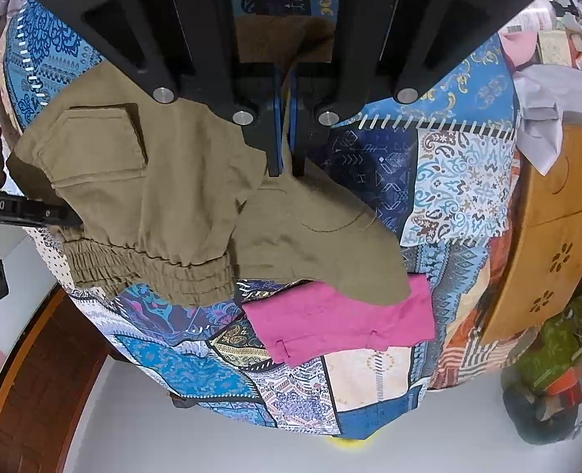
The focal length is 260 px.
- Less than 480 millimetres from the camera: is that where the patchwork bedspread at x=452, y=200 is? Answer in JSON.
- {"answer": true}
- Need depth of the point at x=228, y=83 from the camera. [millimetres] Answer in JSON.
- {"answer_mm": 60}
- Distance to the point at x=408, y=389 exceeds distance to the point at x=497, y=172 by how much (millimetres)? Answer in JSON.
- {"answer_mm": 277}
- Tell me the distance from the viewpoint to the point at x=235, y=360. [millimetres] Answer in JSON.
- {"answer_mm": 388}
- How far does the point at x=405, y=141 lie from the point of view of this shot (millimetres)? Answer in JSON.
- {"answer_mm": 190}
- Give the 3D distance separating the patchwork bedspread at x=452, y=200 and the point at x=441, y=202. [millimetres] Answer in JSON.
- {"answer_mm": 11}
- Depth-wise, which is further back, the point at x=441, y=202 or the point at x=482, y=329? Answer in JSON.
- {"answer": "point at x=482, y=329"}
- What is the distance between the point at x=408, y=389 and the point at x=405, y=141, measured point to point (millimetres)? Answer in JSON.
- {"answer_mm": 528}
